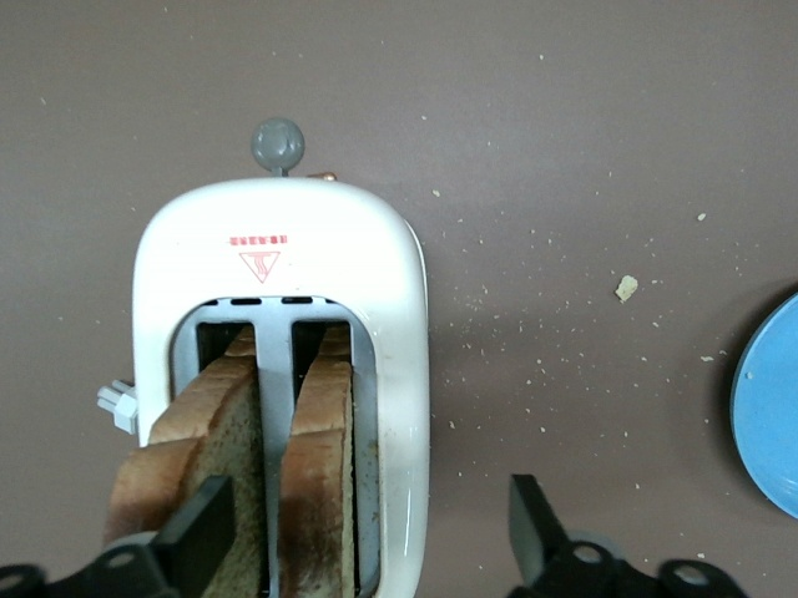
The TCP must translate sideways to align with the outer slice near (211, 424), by 6 cm to the left.
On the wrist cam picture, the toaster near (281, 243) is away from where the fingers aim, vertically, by 8 cm up.
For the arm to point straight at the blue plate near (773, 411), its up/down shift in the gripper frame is 4 cm down.
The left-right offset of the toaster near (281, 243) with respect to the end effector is 4 cm to the left.
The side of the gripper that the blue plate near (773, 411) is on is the right.
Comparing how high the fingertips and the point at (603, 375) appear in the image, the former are lower.
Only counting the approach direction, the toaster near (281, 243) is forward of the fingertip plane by 4 cm.
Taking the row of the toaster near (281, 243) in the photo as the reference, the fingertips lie below it.
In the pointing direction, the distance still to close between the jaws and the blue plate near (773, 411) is 20 cm.
